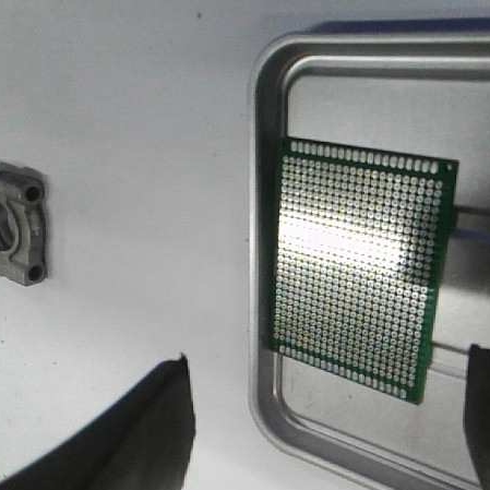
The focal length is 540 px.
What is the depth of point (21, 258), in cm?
26.3
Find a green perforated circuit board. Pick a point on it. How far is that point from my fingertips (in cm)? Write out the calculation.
Where the fingertips would meet: at (331, 397), depth: about 11.7 cm
Green perforated circuit board: at (368, 215), depth: about 16.9 cm
Ahead = object depth - fingertip depth = 16.9 - 11.7 = 5.2 cm
Right of the fingertips: about 1.3 cm
Down from the fingertips: about -4.3 cm
Total distance = sqrt(ahead^2 + right^2 + down^2) = sqrt(5.2^2 + 1.3^2 + (-4.3)^2) = 6.9 cm
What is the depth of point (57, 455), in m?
0.079
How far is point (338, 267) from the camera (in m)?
0.179
